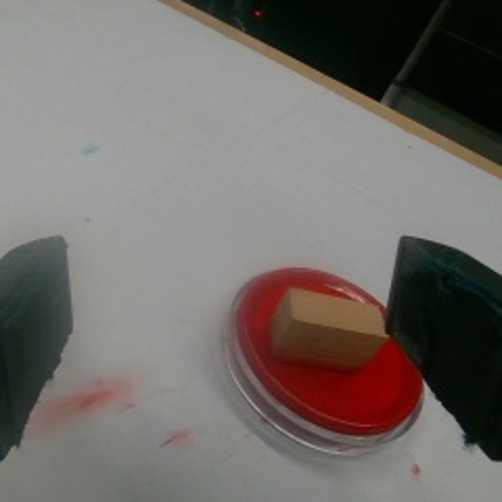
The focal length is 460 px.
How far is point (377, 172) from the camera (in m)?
0.330
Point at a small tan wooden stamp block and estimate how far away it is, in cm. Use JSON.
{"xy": [327, 327], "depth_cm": 15.1}
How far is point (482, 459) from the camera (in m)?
0.175
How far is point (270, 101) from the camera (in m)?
0.370
